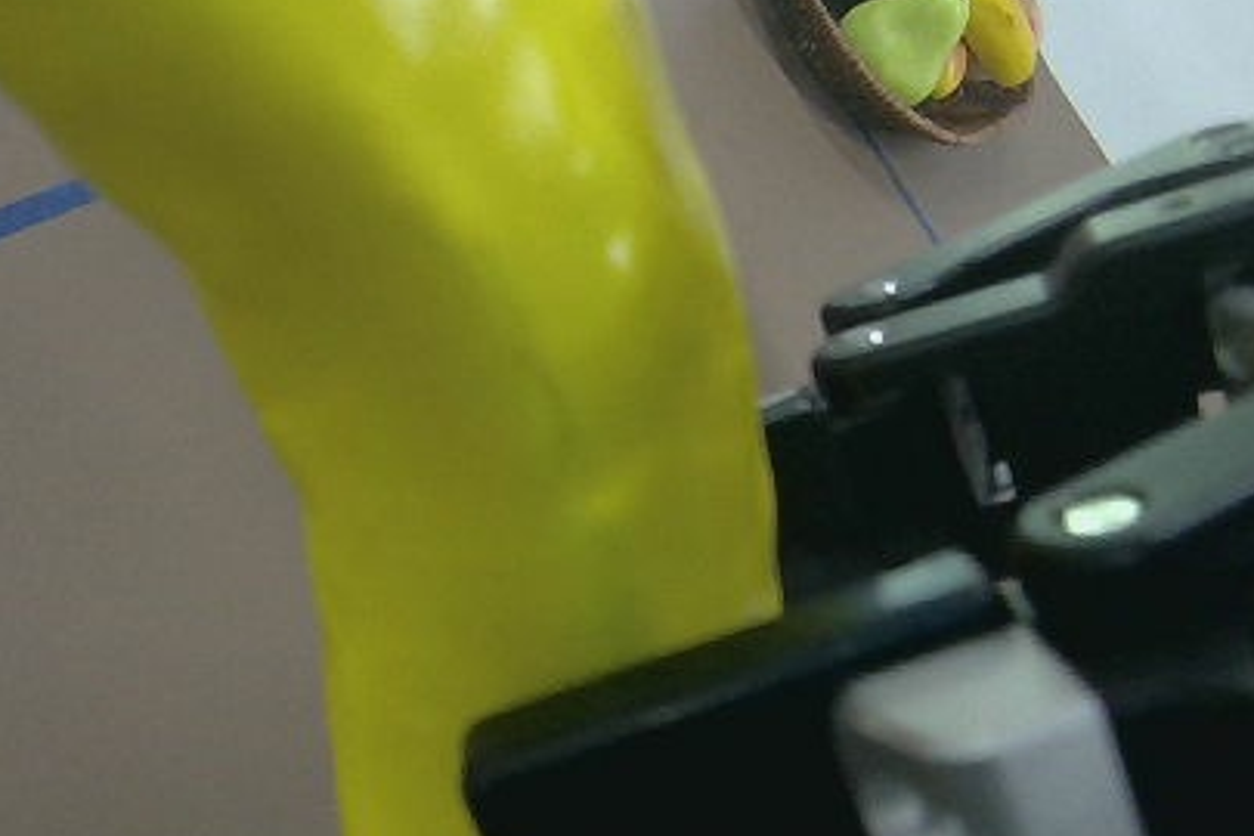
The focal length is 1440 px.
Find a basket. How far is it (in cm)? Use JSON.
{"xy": [976, 109], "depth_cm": 101.7}
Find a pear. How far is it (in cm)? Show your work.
Position in the image: (902, 32)
Edge pixels: (857, 52), (959, 42)
Apparent size = sqrt((959 - 857)^2 + (52 - 42)^2) = 102 px
Actual size: about 6.4 cm
Depth = focal length * actual size / apparent size = 1440 * 6.4 / 102 = 90.4 cm
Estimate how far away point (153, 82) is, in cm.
10.2
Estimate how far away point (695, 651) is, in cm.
10.0
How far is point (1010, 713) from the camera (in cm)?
8.2
